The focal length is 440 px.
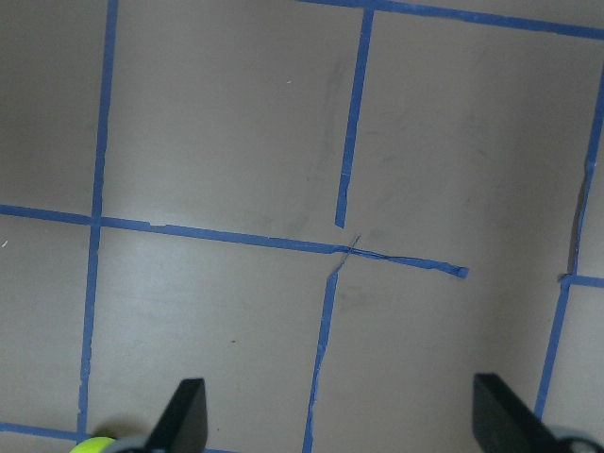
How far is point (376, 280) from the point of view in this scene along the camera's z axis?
1.468ft

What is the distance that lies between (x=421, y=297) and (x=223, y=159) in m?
0.24

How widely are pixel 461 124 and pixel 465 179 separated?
54 mm

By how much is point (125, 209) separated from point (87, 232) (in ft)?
0.15

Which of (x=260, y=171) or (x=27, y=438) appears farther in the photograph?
(x=27, y=438)

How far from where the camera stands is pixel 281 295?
0.45 meters

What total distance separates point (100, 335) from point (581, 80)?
0.55 meters

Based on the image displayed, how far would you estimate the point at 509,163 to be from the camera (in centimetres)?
43.2

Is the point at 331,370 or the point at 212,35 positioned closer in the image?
the point at 212,35

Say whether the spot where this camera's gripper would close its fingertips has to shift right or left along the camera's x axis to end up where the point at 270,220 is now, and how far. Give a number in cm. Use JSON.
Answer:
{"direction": "left", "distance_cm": 4.5}

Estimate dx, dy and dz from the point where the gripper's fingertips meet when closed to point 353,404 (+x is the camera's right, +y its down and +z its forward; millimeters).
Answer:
(41, 129, 304)

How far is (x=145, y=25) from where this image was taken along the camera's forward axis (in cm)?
41.7

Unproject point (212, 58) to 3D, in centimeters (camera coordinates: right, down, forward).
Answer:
(-8.7, -16.3, 42.0)

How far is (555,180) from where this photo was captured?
43.3 cm

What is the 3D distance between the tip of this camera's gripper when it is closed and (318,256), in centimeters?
28.6

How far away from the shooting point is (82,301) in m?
0.45

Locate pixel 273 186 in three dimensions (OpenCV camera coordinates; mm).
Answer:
(-30, -42, 436)

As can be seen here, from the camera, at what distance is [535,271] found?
445mm

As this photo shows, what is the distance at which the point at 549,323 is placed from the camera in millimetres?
452

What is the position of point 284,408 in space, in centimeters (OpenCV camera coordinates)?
(-2.0, 19.1, 46.5)

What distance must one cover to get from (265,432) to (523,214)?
0.35 metres

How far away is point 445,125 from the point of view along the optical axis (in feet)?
1.40

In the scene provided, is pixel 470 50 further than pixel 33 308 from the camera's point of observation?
No

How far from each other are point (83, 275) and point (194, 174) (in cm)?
15.6

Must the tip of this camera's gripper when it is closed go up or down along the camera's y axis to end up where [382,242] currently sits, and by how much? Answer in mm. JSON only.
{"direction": "up", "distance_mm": 44}
